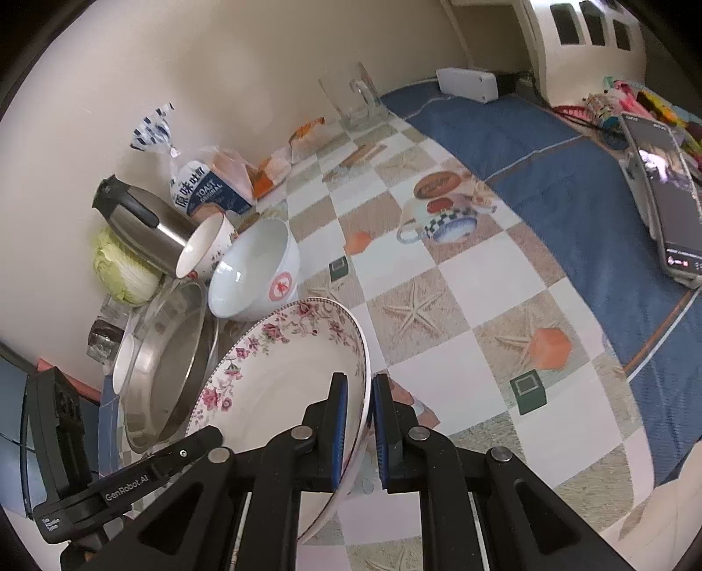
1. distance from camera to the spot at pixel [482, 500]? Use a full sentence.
The spot at pixel [482, 500] has a depth from the camera of 58 mm.
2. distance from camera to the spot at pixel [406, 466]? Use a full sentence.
The spot at pixel [406, 466] has a depth from the camera of 68 mm.
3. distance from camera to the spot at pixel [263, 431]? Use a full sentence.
The spot at pixel [263, 431] has a depth from the camera of 170 mm.
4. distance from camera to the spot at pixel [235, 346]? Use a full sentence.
The spot at pixel [235, 346] has a depth from the camera of 209 mm.
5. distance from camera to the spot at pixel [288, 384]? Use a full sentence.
The spot at pixel [288, 384] has a depth from the camera of 181 mm.
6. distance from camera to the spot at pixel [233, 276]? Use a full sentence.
The spot at pixel [233, 276] has a depth from the camera of 278 mm.
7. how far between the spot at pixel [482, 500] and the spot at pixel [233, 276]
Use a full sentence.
Measured point to point, the spot at pixel [482, 500] and the spot at pixel [233, 276] are 296 mm apart.
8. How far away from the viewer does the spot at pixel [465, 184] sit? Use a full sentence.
The camera is separated from the spot at pixel [465, 184] by 228 mm.
